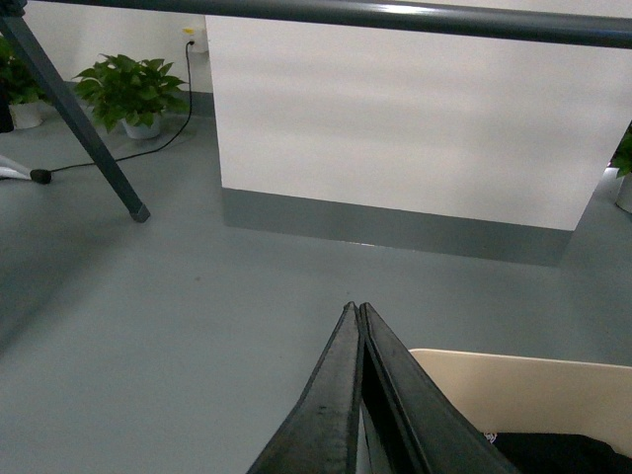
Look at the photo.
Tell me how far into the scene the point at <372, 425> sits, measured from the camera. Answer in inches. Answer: 3 inches
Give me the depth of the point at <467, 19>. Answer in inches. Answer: 15 inches
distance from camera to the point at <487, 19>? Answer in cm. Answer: 37 centimetres
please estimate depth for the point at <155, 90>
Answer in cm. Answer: 146 centimetres
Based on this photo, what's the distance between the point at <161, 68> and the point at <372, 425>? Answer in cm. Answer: 171 centimetres
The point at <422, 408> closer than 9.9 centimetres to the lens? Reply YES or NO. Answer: YES
